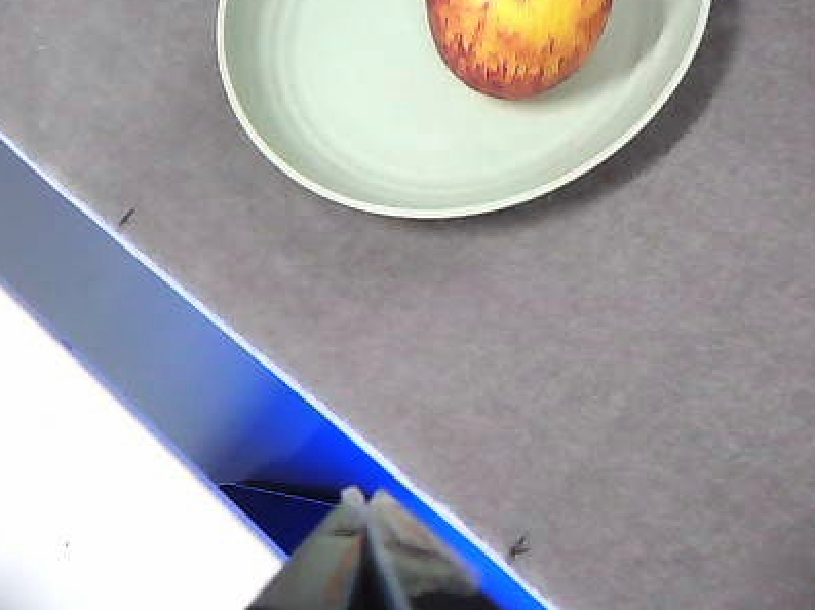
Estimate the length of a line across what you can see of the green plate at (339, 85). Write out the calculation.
Physical span ≈ 19.9 cm
Edges: (218, 35), (701, 35)
Span in the image = 701 − 218 = 483 px
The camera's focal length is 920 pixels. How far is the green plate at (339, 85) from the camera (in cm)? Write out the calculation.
Depth = focal length × physical span ÷ span in the image = 920 × 19.9 ÷ 483 = 37.9 cm
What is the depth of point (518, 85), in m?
0.350
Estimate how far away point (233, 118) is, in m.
0.413
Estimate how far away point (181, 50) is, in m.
0.431
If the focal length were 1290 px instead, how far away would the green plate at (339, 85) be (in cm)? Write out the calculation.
Depth = focal length × physical span ÷ span in the image = 1290 × 19.9 ÷ 483 = 53.1 cm
